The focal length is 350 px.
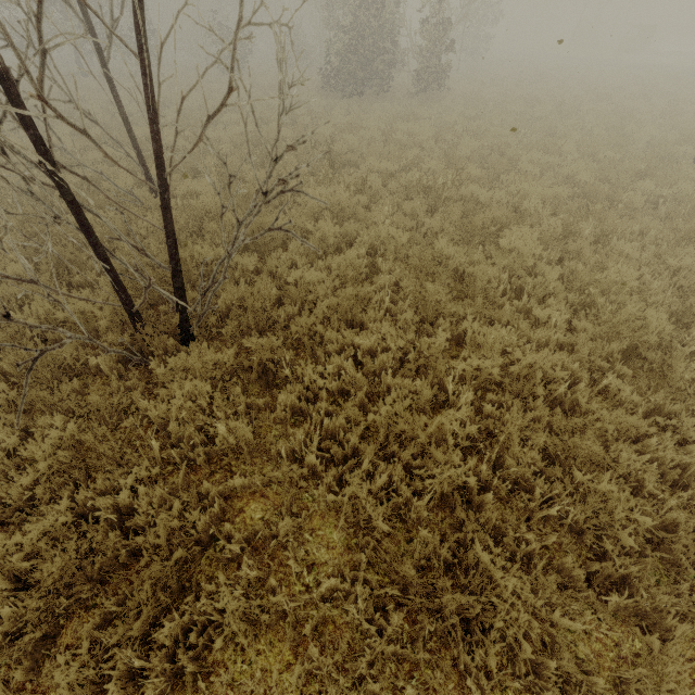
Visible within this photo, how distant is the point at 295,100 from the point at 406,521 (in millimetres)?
18095

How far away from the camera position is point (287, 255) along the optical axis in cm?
609

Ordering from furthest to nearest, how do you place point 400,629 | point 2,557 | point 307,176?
point 307,176
point 2,557
point 400,629

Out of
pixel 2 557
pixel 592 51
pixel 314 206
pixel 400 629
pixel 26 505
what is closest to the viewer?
pixel 400 629

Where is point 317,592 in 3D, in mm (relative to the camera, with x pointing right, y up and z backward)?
(-221, -1811, -2570)

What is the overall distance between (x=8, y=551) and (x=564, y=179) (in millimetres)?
11913

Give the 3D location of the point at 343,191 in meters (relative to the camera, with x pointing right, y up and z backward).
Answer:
(-0.08, 3.43, -7.65)

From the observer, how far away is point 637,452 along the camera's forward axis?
3.45 meters

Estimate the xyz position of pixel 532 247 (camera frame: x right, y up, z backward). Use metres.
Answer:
(3.11, 1.69, -5.84)

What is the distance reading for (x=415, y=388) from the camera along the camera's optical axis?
13.2 ft

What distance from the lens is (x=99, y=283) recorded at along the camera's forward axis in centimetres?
529

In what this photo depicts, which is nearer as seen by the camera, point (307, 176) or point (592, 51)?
point (307, 176)

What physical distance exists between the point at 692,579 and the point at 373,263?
5395mm

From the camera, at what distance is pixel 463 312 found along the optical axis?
15.8ft

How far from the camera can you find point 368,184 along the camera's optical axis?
7.98m

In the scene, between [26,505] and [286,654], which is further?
[26,505]

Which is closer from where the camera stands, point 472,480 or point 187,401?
point 472,480

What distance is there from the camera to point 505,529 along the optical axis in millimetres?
3109

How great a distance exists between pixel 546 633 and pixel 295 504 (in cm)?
212

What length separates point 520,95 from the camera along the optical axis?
15875 millimetres

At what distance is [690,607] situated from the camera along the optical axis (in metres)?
2.47

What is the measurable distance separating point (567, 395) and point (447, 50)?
18.6 meters
